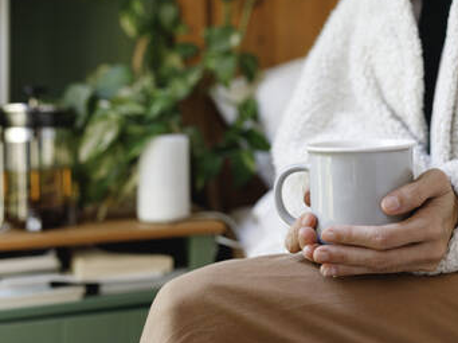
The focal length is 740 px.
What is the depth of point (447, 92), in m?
0.826
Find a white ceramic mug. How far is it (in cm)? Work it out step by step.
Location: (351, 180)
Edge pixels: (276, 205), (411, 162)
Size in the image = sqrt((411 - 276)**2 + (205 - 162)**2) = 142 px
Physical size ~ 13.0 cm
Depth = focal length * physical size / size in the image = 740 * 13.0 / 142 = 67.7 cm
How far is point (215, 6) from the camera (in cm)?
142.3
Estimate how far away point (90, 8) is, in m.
1.397
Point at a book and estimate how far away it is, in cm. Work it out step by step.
Location: (118, 265)
Edge pixels: (71, 265), (173, 265)
Size in the image = 173 - 71 = 102 px
Physical size ~ 15.4 cm
Depth = focal length * physical size / size in the image = 740 * 15.4 / 102 = 111.7 cm
